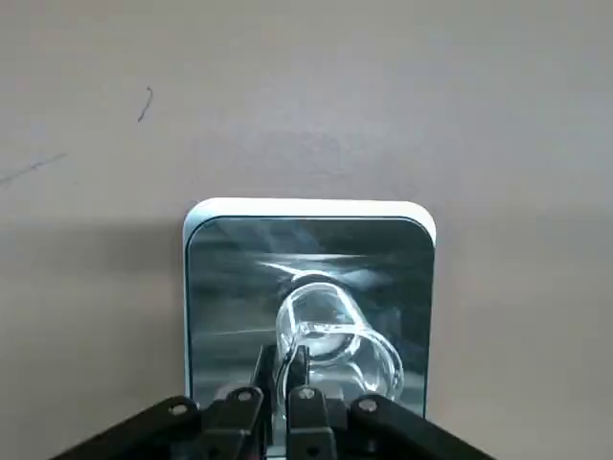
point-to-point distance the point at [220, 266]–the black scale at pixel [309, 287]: 5.1 centimetres
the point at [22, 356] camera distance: 22.3 centimetres
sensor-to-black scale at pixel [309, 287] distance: 20.3 centimetres
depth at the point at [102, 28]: 20.7 centimetres
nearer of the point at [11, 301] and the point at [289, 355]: The point at [289, 355]
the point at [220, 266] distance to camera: 20.6 centimetres
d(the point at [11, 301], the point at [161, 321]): 8.8 centimetres
